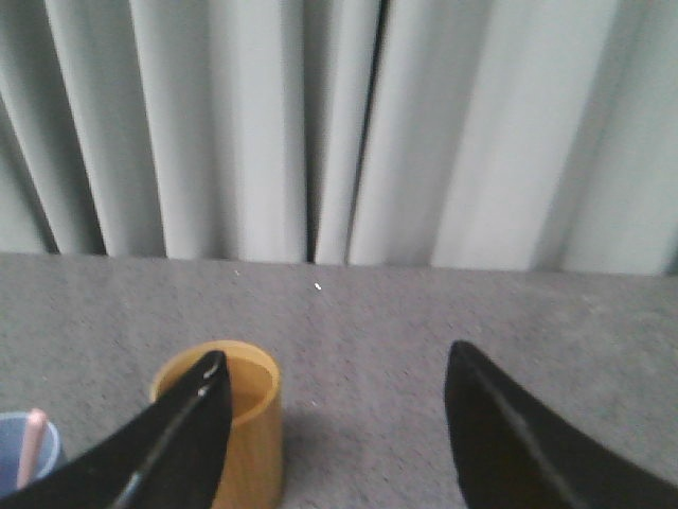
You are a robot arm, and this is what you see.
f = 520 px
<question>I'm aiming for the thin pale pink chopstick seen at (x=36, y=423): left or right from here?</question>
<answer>Left</answer>
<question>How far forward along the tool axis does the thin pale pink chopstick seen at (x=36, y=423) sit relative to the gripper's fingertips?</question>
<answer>142 millimeters</answer>
